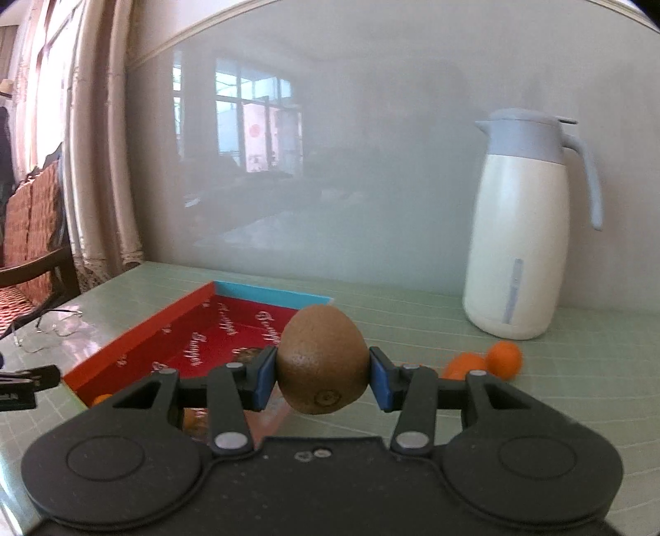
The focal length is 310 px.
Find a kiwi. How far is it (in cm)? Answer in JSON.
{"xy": [321, 361], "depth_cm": 11.3}
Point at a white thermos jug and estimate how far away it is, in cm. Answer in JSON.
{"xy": [519, 246], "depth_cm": 28.5}
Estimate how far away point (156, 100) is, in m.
0.57
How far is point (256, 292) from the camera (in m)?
0.37
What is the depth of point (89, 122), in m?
0.52
